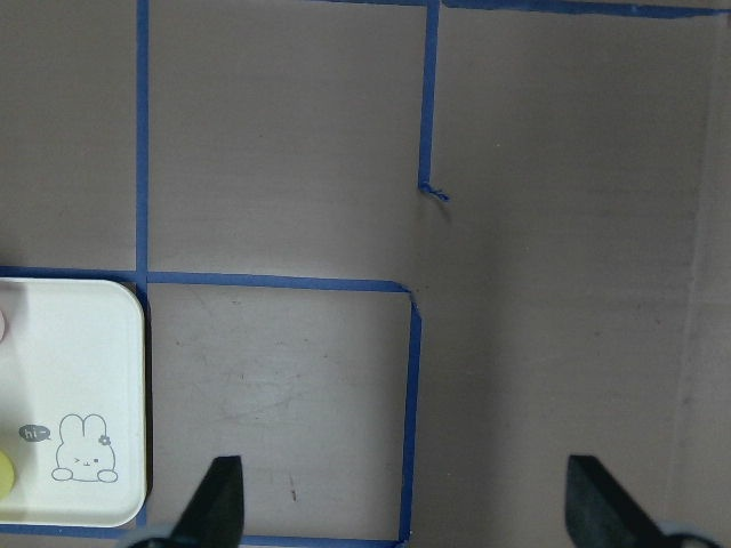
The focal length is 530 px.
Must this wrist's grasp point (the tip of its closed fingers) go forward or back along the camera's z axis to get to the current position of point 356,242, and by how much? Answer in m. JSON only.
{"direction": "forward", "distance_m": 0.299}

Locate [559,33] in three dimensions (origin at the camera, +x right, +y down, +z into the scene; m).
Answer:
(0.159, -0.203, 0.442)

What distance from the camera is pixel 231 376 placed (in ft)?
1.544

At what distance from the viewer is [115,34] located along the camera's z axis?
0.441 metres

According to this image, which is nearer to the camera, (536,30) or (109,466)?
(536,30)

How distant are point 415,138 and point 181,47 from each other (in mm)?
210

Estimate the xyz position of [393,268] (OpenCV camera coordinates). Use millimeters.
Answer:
(22, -6, 461)

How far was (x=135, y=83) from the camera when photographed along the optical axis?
0.445 meters

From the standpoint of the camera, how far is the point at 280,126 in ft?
1.473

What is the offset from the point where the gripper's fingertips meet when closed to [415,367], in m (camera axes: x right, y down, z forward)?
(0.029, 0.023, 0.310)

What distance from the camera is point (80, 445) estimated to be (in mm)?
475

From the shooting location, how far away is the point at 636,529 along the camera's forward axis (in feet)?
0.365

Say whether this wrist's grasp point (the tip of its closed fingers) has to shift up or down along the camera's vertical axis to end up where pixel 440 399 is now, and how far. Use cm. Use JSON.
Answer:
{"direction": "down", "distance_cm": 5.2}

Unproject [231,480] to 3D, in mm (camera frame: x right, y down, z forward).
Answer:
(-34, 51, 133)

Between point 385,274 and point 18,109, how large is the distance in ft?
1.121

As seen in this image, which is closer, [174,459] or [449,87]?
[449,87]

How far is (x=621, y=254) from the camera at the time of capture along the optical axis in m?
0.460

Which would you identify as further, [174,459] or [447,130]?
[174,459]

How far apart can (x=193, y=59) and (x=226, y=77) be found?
31 mm

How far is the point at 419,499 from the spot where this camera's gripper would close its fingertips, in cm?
35.5

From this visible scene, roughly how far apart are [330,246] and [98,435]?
10.60 inches

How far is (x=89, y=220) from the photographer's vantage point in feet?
1.498

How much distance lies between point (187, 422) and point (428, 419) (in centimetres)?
21.6

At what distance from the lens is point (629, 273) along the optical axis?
0.462 meters

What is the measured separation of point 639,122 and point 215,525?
1.517ft
